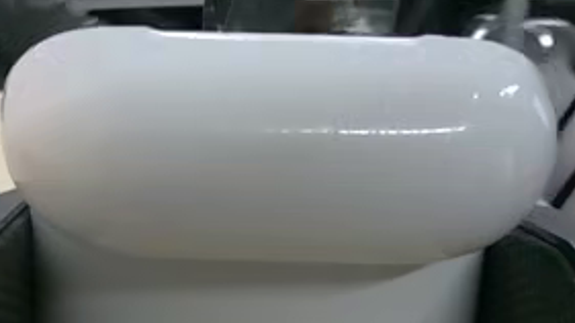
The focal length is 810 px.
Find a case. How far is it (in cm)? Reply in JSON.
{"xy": [279, 236], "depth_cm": 7.8}
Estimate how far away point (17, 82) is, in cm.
7.8
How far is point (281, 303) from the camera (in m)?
0.085
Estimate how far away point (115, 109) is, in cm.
7.4
